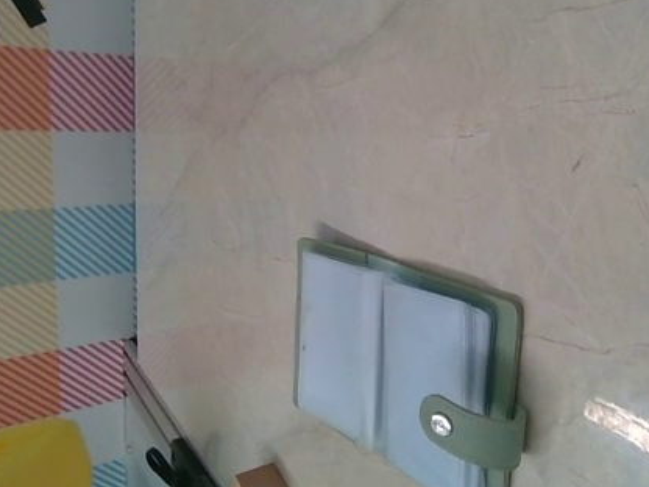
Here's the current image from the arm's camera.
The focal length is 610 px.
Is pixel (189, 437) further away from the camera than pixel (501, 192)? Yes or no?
Yes
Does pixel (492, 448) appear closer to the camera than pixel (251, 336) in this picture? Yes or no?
Yes
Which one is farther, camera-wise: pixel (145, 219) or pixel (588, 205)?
Pixel (145, 219)
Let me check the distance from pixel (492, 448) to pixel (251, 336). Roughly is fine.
Approx. 26 cm
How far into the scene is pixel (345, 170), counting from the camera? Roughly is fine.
Approx. 34 cm
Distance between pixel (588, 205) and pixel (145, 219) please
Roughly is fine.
Approx. 55 cm
